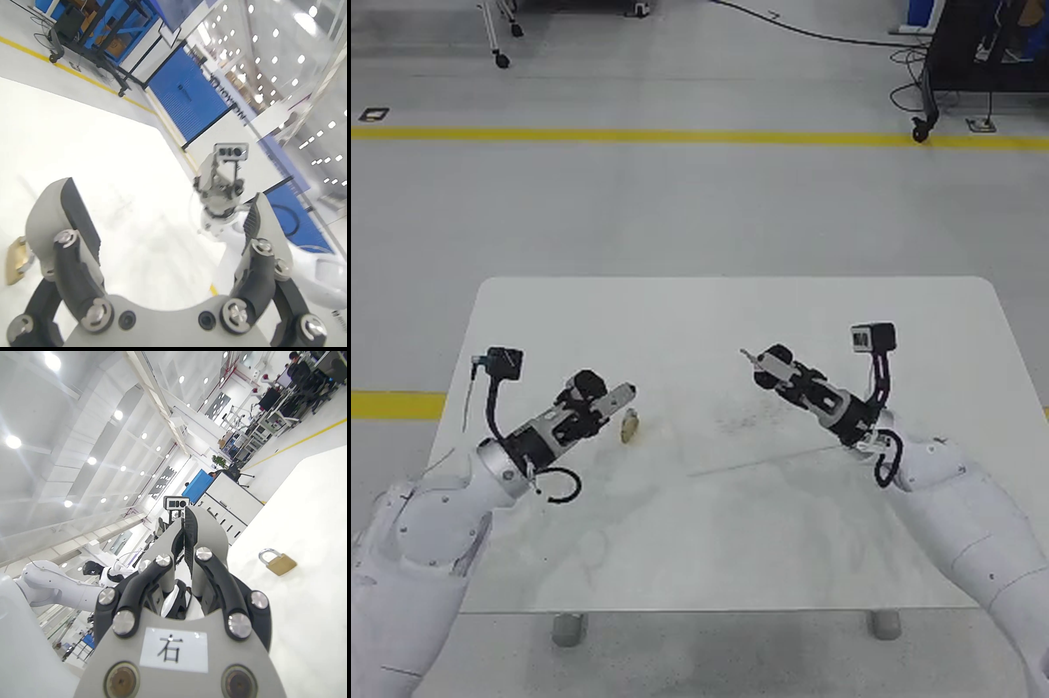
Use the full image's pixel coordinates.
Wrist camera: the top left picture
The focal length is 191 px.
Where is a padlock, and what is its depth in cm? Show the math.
Position in the image: (17, 259)
Edge pixels: (20, 236), (20, 280)
Apparent size = 280 - 236 = 44 px
Real size ~ 4.6 cm
Distance = focal length * real size / apparent size = 191 * 4.6 / 44 = 20.0 cm
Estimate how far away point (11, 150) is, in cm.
27.7
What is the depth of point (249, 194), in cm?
317.8
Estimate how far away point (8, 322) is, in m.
0.181
